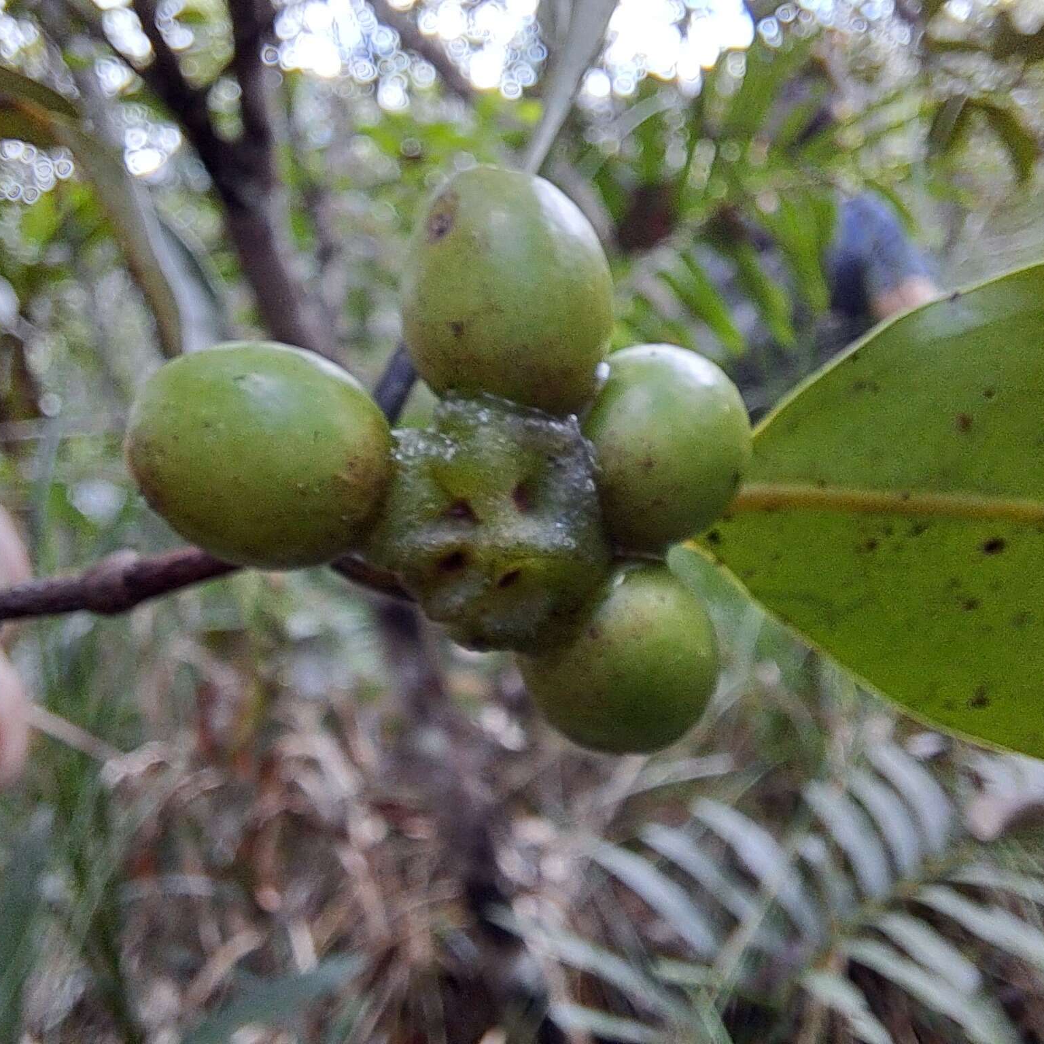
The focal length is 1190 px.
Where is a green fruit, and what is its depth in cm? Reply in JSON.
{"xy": [259, 454], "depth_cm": 13.0}
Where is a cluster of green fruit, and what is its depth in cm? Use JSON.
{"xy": [486, 464], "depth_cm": 14.0}
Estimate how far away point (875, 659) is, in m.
0.153
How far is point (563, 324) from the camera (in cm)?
13.6
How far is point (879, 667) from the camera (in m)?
0.153
